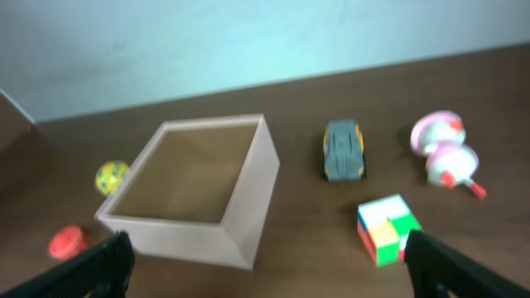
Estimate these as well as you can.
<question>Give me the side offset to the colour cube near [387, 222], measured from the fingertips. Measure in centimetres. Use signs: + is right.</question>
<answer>+13.3</answer>
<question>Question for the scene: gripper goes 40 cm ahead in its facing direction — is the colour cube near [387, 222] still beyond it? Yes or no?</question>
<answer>No.</answer>
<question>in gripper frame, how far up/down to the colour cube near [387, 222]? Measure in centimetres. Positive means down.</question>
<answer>+12.1</answer>
